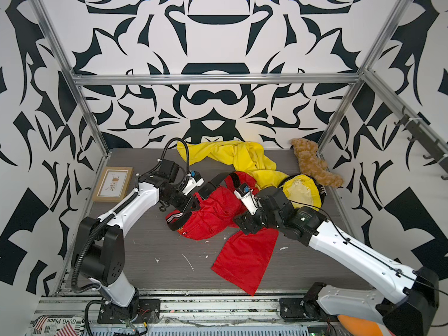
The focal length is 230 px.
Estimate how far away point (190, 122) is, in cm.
113.6
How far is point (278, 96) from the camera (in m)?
1.04
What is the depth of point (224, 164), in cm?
114.8
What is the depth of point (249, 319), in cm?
74.3
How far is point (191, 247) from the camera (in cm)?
88.9
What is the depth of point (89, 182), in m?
1.14
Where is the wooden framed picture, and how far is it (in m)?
(113, 184), 1.066 m
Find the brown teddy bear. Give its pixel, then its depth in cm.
(310, 163), 106.9 cm
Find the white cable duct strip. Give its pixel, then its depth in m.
(148, 333), 0.715 m
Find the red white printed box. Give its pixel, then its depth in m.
(45, 327), 0.696 m
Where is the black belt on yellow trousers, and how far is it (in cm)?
(323, 194), 102.0 cm
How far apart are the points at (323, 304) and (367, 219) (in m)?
0.48
